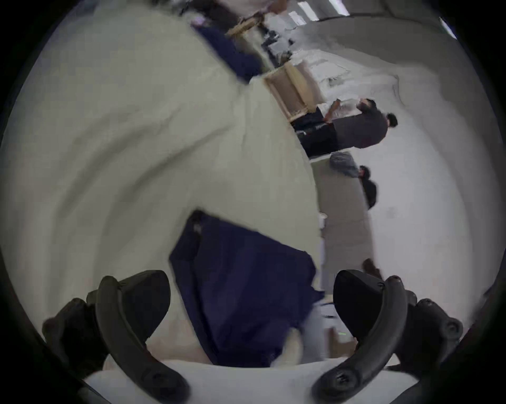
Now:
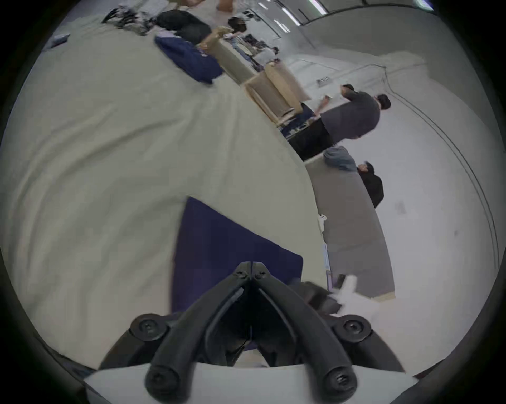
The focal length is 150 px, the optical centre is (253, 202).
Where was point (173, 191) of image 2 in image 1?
[245, 197]
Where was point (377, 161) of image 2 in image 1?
[375, 167]
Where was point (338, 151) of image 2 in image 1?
[344, 156]
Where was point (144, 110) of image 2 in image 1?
[209, 106]
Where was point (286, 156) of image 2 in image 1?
[300, 156]
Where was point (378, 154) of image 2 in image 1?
[377, 161]
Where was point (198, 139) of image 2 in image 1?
[252, 144]
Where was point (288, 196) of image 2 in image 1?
[303, 196]
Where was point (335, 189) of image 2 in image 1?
[336, 191]
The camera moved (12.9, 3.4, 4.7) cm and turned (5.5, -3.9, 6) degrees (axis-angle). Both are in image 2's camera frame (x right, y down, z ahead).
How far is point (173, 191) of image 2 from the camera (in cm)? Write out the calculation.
Same point in image 1: (245, 197)
Lens distortion: too large to triangulate
Estimated depth ≈ 21.2 cm
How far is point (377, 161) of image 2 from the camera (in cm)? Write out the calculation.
Same point in image 1: (375, 167)
Lens distortion: too large to triangulate
Estimated depth ≈ 189.5 cm
